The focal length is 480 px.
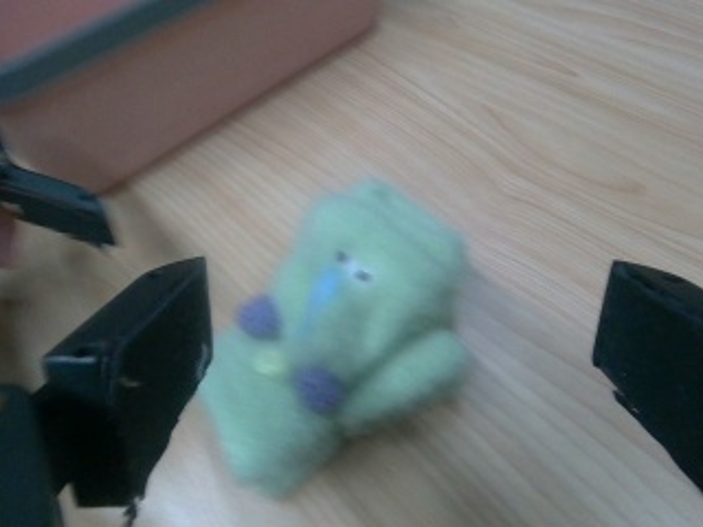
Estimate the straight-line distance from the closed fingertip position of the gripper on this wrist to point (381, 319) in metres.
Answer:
0.054

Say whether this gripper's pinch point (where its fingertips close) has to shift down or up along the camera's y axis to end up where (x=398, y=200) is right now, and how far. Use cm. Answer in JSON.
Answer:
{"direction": "up", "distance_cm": 3.2}

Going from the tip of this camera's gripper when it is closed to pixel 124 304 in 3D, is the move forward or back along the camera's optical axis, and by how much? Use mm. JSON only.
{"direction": "back", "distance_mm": 37}

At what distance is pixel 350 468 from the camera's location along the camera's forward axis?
180 mm

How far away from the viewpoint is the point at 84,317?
233 mm

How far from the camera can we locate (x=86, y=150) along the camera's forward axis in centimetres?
25.0

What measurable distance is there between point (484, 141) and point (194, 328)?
0.222 m

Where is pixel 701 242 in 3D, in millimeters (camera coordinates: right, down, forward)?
(159, -10, 214)

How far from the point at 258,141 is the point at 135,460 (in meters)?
0.243

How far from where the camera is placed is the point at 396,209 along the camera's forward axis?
189 mm

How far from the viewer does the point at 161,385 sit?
74mm

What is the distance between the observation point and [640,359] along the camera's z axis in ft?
0.263

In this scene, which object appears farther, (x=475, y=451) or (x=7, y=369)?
(x=7, y=369)

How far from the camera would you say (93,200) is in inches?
7.02

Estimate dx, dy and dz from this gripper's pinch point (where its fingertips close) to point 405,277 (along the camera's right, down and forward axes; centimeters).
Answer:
(0.9, -0.1, 5.5)

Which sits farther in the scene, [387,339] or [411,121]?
[411,121]

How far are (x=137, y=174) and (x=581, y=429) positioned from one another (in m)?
0.262

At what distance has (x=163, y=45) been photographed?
23.8cm

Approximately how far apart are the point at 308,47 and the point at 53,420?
289mm

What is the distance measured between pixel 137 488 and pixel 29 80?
209mm

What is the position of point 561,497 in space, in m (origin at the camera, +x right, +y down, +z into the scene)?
(0.074, 0.082, 0.166)

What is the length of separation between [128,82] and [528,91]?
22.3 cm

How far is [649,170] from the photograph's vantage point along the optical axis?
240 millimetres

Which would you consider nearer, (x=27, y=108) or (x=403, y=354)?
(x=403, y=354)

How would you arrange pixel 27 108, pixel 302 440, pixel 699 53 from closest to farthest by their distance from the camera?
pixel 302 440 → pixel 27 108 → pixel 699 53

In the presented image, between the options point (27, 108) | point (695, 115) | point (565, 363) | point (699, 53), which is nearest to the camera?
point (565, 363)

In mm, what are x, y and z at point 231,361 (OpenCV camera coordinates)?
(-44, 36, 175)
